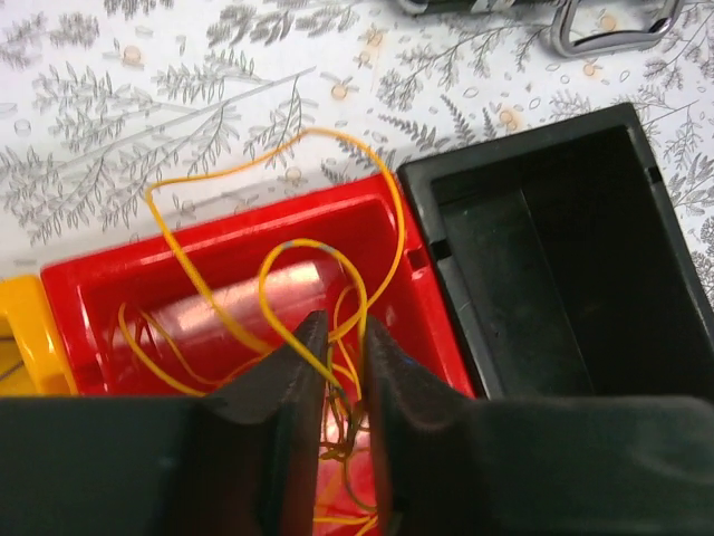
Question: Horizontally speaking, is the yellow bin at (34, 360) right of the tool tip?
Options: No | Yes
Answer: No

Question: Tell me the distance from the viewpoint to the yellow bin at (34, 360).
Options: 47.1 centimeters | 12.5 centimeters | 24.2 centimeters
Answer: 12.5 centimeters

